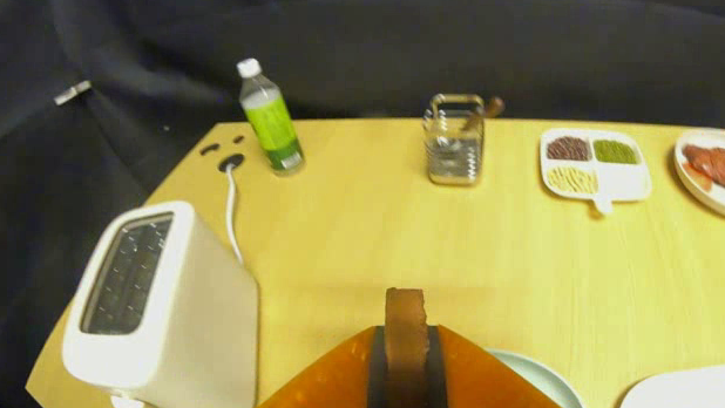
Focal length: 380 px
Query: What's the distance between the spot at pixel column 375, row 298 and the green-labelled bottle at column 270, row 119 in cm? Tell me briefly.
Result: About 34.6 cm.
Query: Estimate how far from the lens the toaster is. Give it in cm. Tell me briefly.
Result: I'd say 26.0 cm.
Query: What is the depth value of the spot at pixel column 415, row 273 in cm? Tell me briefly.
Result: It's 43.5 cm away.
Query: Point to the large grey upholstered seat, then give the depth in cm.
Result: No large grey upholstered seat in view, so I can't say.
